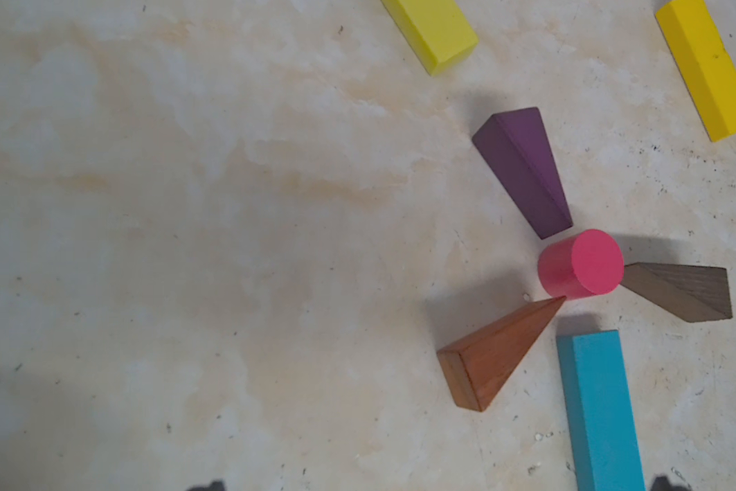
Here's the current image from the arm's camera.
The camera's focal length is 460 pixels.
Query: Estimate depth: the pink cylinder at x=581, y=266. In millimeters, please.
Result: It's about 219 mm away.
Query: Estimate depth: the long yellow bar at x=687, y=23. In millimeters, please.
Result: It's about 298 mm away.
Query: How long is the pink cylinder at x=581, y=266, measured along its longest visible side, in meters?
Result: Looks like 0.040 m.
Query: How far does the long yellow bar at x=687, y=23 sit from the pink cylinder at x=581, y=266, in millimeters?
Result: Straight line: 187 mm.
